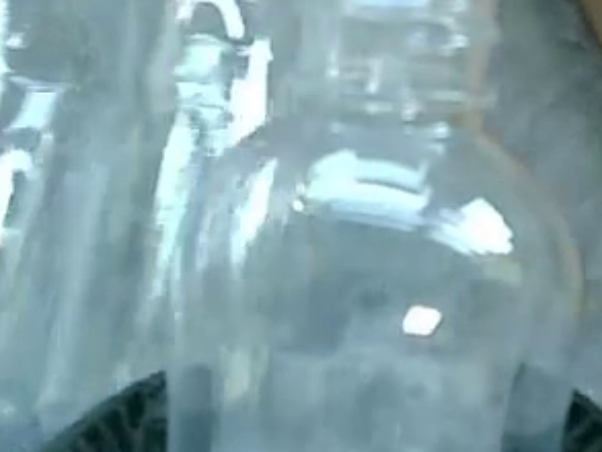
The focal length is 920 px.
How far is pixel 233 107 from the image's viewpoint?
0.17 m

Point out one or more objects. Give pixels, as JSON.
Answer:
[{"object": "open-necked bottle", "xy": [366, 214]}]

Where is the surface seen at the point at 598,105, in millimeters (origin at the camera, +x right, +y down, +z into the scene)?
(64, -26, 200)

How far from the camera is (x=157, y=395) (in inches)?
4.69

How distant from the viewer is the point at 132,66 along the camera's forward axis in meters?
0.21

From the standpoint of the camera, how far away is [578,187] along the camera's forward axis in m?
0.19

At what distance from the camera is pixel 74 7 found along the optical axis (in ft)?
0.70

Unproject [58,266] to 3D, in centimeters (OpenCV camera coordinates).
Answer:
(-4.9, 0.8, 18.9)

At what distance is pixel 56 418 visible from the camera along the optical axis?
0.18 metres

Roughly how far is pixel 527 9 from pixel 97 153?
0.10m

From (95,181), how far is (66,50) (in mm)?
35

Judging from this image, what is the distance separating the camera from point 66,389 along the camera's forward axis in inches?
7.13

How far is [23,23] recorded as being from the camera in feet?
0.70

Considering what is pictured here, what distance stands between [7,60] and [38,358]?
0.06 m
